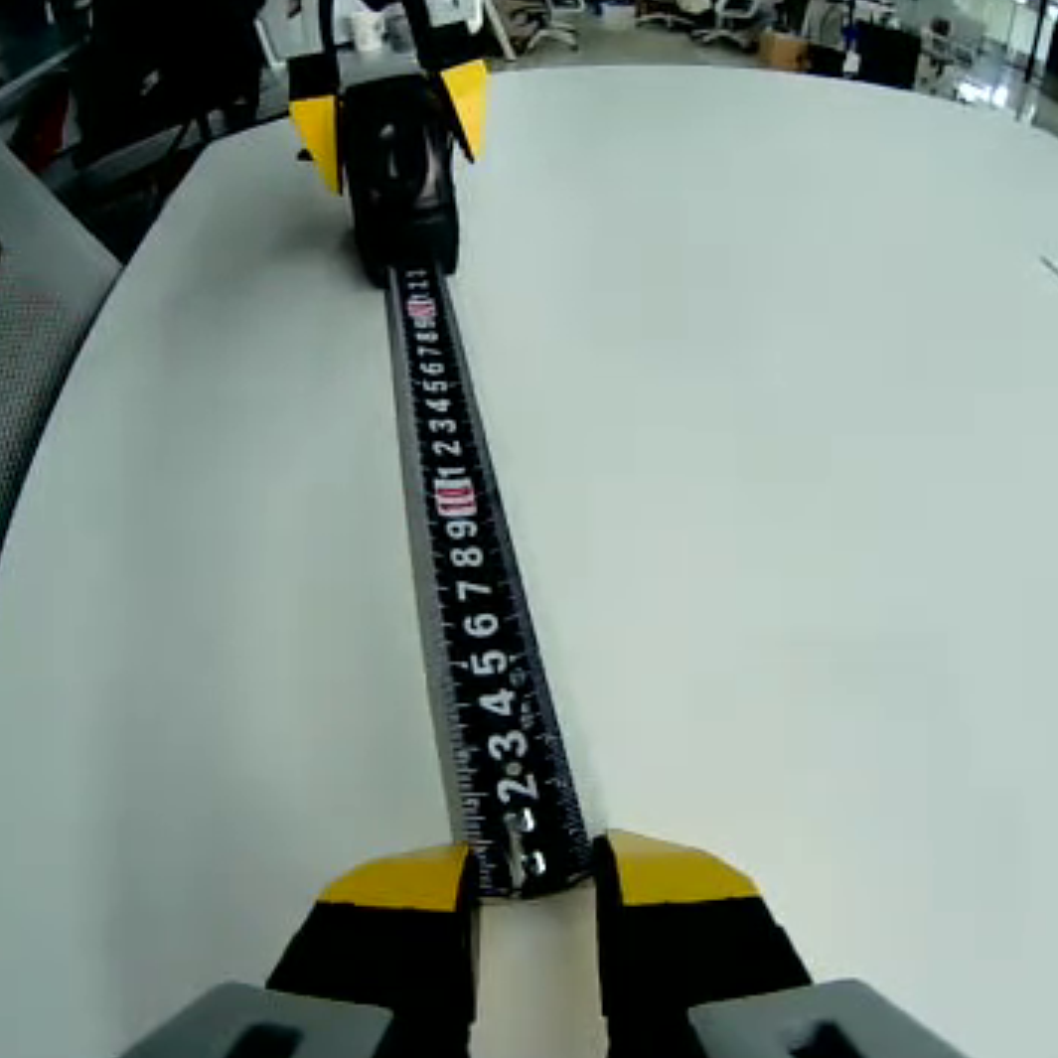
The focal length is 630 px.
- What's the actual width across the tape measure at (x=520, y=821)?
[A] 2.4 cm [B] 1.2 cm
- A
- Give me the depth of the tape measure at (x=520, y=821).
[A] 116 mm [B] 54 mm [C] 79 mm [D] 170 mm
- A
